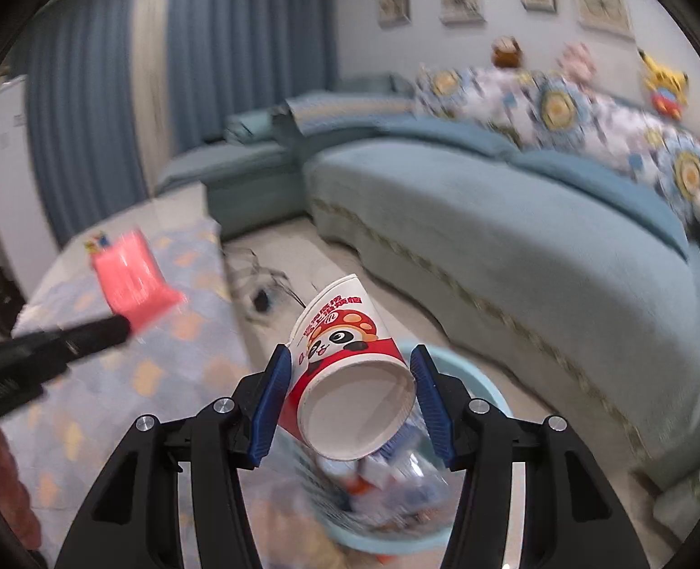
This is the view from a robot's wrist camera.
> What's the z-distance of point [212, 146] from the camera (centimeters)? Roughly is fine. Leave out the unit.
157
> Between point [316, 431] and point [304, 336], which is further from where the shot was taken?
point [304, 336]
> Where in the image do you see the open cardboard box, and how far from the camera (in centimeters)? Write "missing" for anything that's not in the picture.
missing
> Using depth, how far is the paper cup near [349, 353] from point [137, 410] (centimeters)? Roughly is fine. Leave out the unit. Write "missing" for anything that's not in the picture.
28
